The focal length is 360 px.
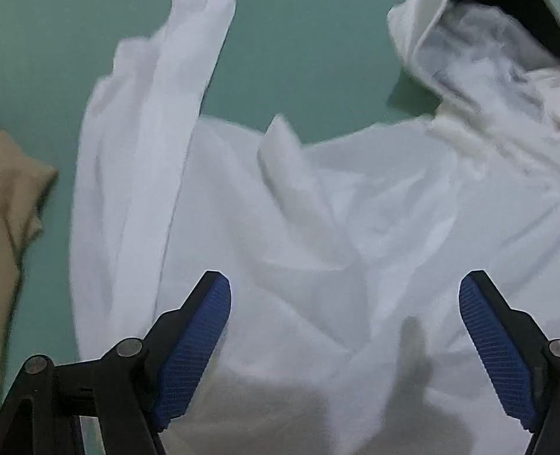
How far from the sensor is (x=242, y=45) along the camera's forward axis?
252 millimetres

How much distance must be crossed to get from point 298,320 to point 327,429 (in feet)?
0.158

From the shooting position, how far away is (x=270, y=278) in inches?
6.23

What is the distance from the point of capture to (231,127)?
20.2 cm

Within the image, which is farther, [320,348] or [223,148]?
[223,148]

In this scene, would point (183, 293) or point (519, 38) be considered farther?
point (519, 38)

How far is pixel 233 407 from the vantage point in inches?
5.25

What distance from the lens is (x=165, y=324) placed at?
0.090 m

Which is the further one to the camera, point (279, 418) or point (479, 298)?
point (279, 418)

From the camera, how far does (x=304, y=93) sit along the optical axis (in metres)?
0.227

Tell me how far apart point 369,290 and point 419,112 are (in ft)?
0.448

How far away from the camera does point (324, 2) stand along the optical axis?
28.9cm

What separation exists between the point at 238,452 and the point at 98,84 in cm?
23.3

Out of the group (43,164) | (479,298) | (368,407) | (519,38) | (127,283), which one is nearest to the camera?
(479,298)

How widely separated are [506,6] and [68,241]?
14.13 inches

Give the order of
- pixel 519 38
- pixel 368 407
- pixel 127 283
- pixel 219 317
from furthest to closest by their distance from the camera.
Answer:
pixel 519 38, pixel 127 283, pixel 368 407, pixel 219 317

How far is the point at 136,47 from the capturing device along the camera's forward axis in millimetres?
226

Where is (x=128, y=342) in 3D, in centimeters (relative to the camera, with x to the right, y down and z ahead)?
(-3.9, 2.9, 8.2)

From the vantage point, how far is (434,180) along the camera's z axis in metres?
0.184

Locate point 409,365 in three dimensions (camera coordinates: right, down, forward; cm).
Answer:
(5.2, 6.0, 14.0)

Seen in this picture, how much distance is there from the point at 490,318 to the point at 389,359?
6.6cm

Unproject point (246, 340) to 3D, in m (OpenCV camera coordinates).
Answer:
(-0.015, 0.047, 0.146)

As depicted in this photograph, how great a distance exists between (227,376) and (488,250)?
139 millimetres
